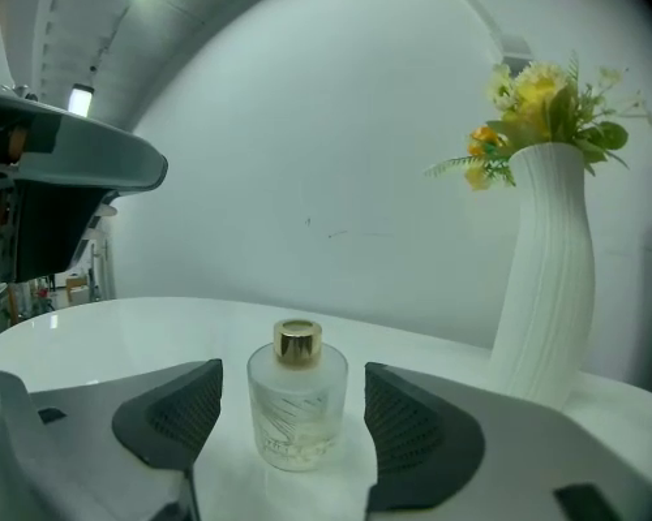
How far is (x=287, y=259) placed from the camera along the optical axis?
485mm

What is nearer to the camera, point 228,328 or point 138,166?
point 138,166

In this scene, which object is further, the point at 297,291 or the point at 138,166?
the point at 297,291

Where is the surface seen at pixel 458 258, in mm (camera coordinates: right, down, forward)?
(245, -4, 340)

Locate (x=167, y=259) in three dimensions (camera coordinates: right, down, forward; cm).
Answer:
(-76.6, -0.3, 76.8)

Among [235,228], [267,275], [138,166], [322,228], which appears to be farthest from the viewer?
[235,228]

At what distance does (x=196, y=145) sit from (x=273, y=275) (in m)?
0.714

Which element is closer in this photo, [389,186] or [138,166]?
[138,166]

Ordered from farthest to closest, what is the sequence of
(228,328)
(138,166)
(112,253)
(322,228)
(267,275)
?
(112,253), (267,275), (322,228), (228,328), (138,166)

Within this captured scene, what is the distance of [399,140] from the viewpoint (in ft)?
1.242

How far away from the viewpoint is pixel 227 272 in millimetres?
580

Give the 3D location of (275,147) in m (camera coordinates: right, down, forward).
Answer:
(-0.134, -0.324, 0.503)

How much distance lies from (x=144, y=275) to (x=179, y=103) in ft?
3.635

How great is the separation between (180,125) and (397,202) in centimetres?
114.4

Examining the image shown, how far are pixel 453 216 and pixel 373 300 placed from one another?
22.1 centimetres

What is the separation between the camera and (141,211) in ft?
3.120

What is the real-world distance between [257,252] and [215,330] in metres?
0.251

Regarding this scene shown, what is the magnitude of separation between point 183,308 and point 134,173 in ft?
1.601

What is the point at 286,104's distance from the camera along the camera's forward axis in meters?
0.486

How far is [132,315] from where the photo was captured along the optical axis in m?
0.352

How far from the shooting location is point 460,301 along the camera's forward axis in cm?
33.7

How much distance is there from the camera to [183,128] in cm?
73.4

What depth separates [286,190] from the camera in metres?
0.490
